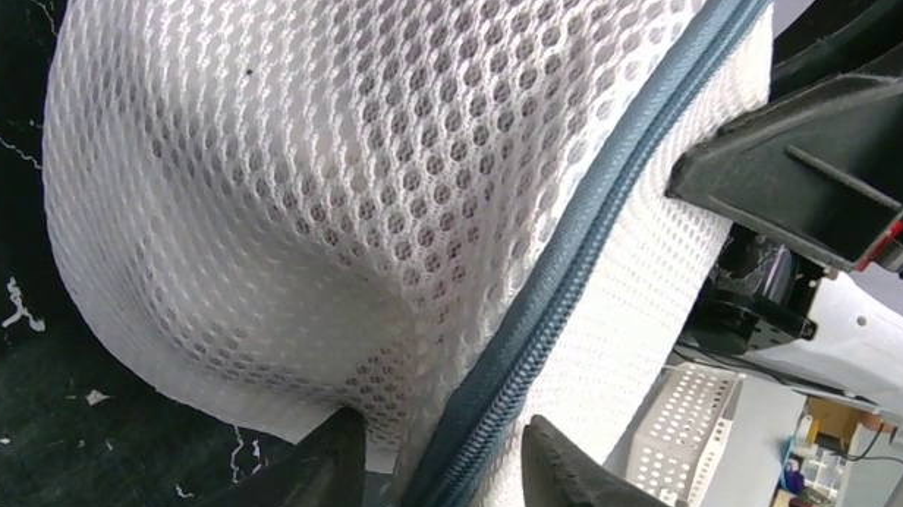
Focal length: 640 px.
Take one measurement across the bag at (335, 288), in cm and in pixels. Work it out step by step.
Actual span ≈ 18.2 cm
Endpoints: (68, 288), (698, 288)
Apparent span = 698 - 68 = 630 px
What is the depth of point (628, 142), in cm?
10.9
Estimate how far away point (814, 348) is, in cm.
41.3
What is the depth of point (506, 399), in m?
0.115
